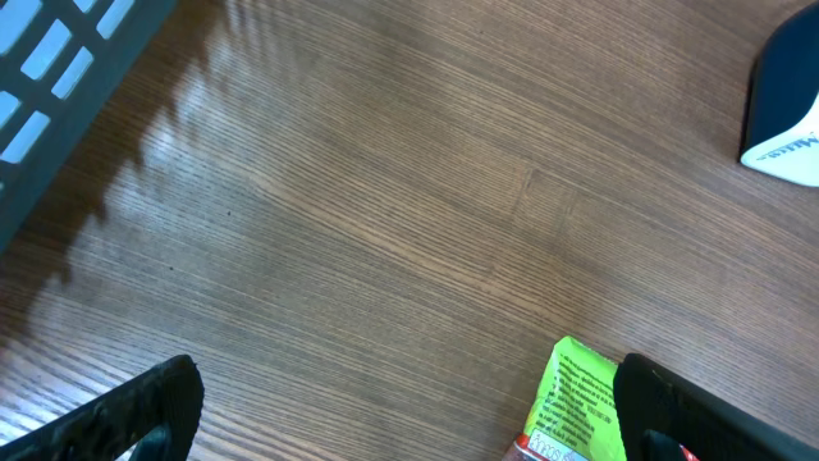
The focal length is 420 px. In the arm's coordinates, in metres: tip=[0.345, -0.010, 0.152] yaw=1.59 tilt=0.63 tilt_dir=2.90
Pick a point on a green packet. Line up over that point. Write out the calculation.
Green packet: pixel (572, 424)
Where the gripper would land: (361, 325)
Error right in the image ≈ 0.129 m
Error up in the image ≈ -0.060 m
Image right, in the arm's axes = (cos(yaw), sin(yaw)) = (cos(1.59), sin(1.59)) = (-0.019, 1.000)
Image up, in the arm's axes = (-sin(yaw), cos(yaw)) = (-1.000, -0.019)
Move = error right * image right + error up * image up = 0.129 * (-0.019, 1.000) + (-0.060) * (-1.000, -0.019) = (0.058, 0.130) m
Target = tip + move = (0.345, -0.010) + (0.058, 0.130) = (0.403, 0.120) m
Length of the move = sqrt(0.058^2 + 0.130^2) = 0.142 m
Lined up before moving (within 0.02 m)? 0.142 >= 0.02, so no
